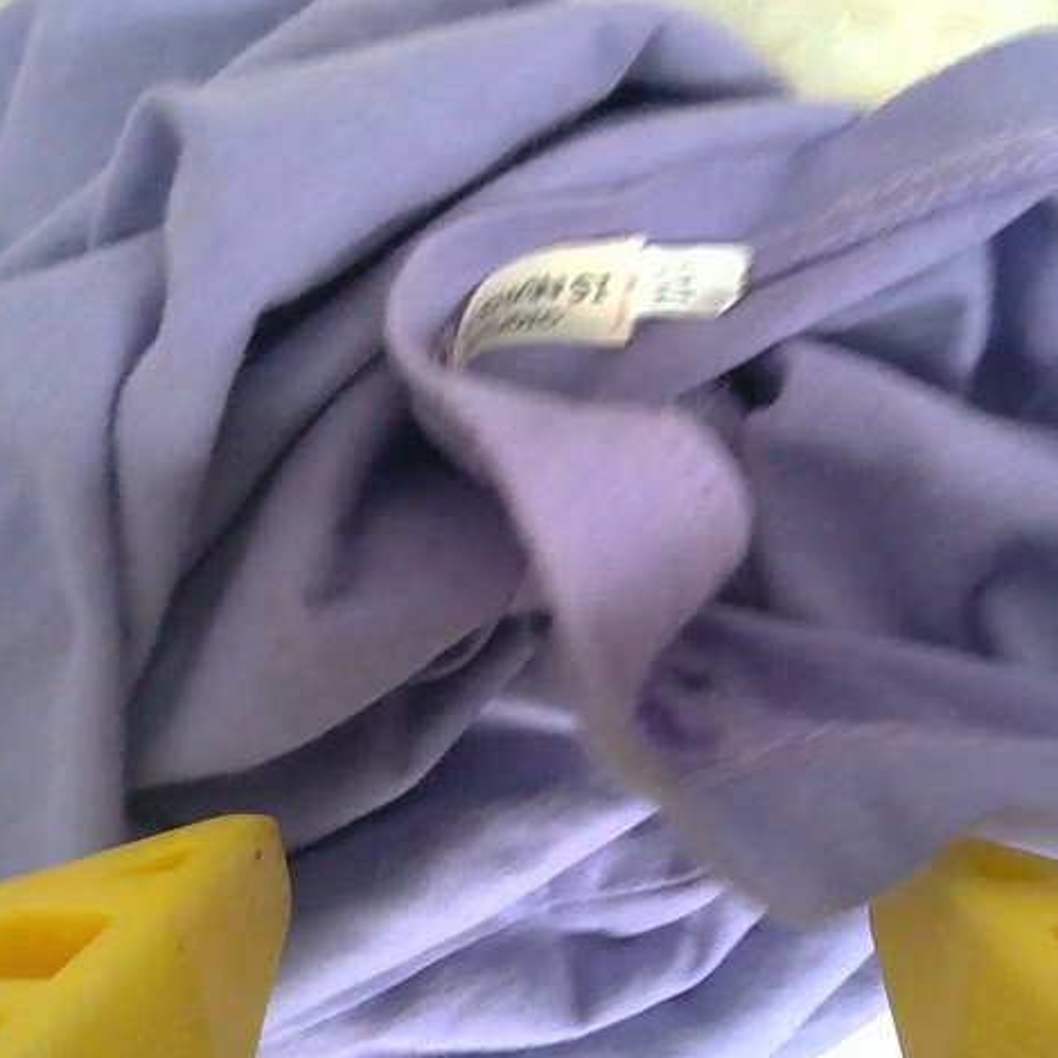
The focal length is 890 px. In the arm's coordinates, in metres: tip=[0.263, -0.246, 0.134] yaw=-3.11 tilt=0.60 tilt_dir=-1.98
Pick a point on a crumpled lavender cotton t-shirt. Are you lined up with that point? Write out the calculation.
Crumpled lavender cotton t-shirt: pixel (206, 445)
Where the gripper would land if it went straight down: (512, 799)
Error right in the picture ≈ -0.042 m
Error up in the picture ≈ 0.047 m
Picture right, in the arm's axes = (cos(yaw), sin(yaw)) = (cos(-3.11), sin(-3.11)) = (-1.000, -0.032)
Picture up, in the arm's axes = (-sin(yaw), cos(yaw)) = (0.032, -1.000)
Move = error right × picture right + error up × picture up = -0.042 × (-1.000, -0.032) + 0.047 × (0.032, -1.000) = (0.044, -0.046) m
Target = tip + move = (0.263, -0.246) + (0.044, -0.046) = (0.307, -0.292) m
Distance to move = √(0.044² + (-0.046)²) = 0.064 m
Lined up (within 0.02 m)? 0.064 ≥ 0.02, so no
